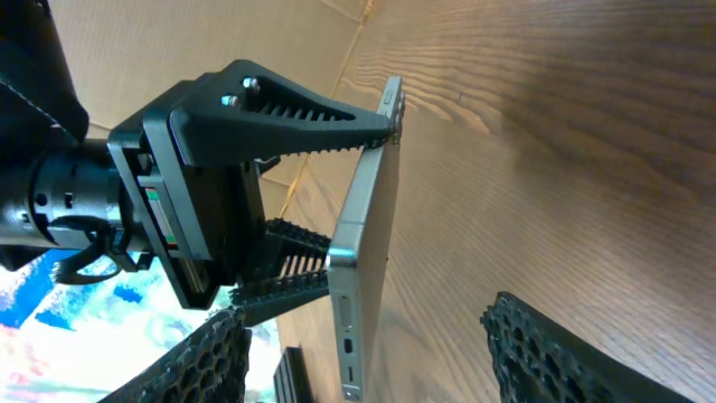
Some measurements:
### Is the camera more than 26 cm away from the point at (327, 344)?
Yes

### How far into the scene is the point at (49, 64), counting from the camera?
Measured from the camera, the point at (49, 64) is 16 cm away.

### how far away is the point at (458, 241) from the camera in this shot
The point at (458, 241) lies at roughly 31 cm from the camera.

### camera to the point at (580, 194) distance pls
The point at (580, 194) sits 22 cm from the camera.

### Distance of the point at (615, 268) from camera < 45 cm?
Yes

